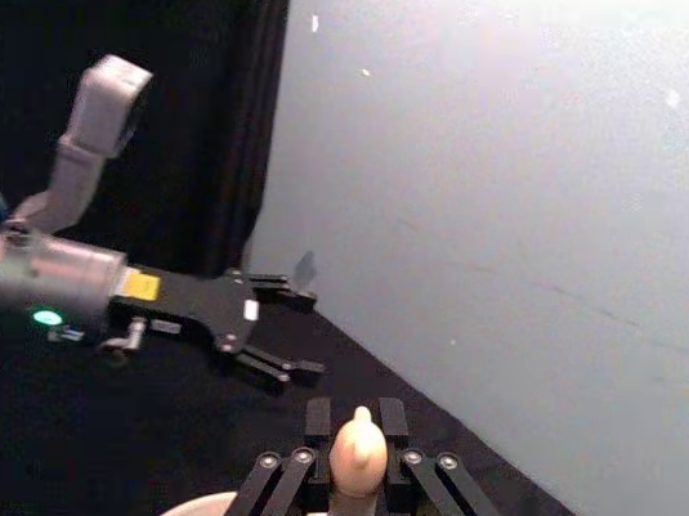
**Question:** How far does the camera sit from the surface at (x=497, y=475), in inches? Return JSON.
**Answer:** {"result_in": 18.6}

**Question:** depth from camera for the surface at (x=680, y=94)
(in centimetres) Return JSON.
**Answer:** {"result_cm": 40.6}

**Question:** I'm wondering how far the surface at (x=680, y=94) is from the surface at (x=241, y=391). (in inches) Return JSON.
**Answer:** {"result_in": 18.5}

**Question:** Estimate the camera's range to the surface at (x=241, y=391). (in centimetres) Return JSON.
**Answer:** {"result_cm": 51.3}

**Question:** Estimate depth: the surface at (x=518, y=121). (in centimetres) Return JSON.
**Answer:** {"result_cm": 52.8}

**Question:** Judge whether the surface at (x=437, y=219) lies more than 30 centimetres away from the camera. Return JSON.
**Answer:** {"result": true}

